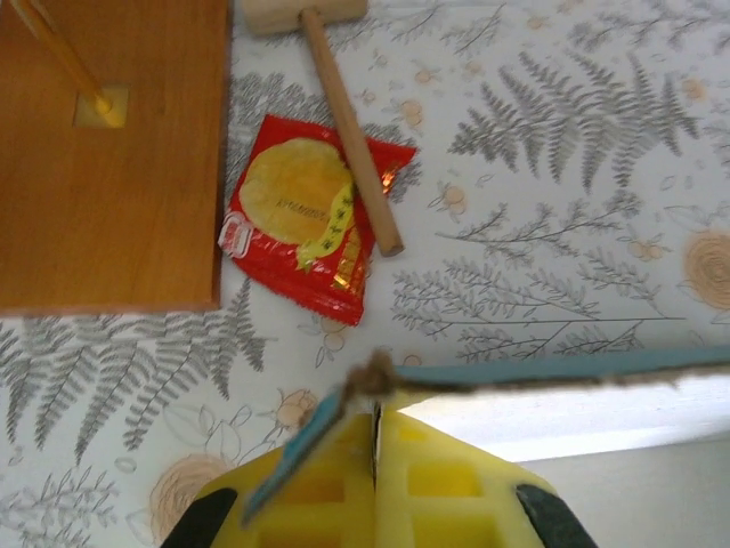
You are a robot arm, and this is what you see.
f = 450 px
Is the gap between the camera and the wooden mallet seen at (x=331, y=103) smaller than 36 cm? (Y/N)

Y

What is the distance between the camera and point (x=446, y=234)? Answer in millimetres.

238 mm

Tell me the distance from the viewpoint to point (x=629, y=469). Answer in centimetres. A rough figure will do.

21 cm

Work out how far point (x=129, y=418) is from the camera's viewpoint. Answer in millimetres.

199 mm

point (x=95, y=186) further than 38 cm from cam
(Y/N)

N

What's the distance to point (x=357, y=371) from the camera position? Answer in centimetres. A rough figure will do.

21 cm

